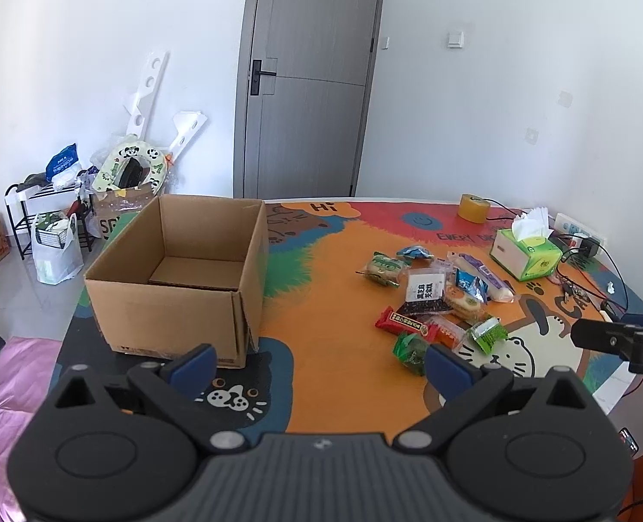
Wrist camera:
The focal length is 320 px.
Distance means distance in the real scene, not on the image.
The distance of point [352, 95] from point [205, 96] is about 94 cm.
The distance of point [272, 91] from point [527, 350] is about 190 cm.
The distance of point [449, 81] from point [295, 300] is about 134 cm.
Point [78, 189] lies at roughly 132 cm from the camera.
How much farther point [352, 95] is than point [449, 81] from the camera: 70 cm.
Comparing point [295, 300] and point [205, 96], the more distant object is point [205, 96].
